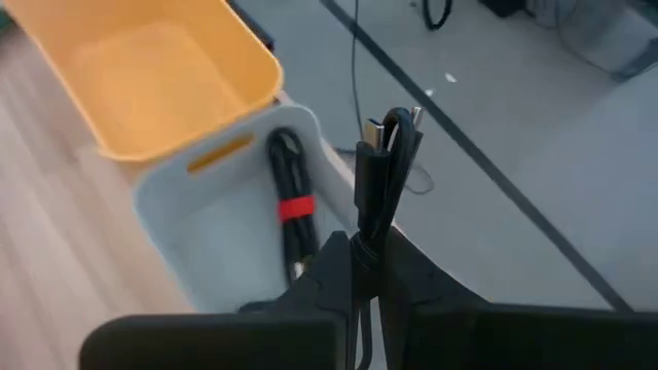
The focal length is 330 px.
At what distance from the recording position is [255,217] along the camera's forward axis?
28.4 cm

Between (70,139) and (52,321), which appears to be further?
(70,139)

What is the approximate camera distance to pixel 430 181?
1381mm

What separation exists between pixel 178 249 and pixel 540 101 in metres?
1.978

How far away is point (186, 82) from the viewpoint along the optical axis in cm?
32.9

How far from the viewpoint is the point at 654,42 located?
2.084 metres

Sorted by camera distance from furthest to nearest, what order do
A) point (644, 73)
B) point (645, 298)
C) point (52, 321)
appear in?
point (644, 73) > point (645, 298) > point (52, 321)

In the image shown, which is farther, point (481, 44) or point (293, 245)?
point (481, 44)

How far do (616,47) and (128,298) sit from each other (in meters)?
2.820

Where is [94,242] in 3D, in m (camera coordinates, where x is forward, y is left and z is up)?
(0.255, 0.180, -0.043)

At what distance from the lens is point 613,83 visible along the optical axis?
1.916m

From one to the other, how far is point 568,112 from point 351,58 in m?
1.189

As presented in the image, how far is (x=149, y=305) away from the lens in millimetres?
244

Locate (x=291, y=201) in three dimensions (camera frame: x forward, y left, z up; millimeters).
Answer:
(264, 28, -12)

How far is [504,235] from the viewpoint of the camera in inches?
53.00

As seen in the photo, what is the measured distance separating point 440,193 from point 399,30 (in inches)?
36.41

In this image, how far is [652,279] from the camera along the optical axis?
1405 millimetres
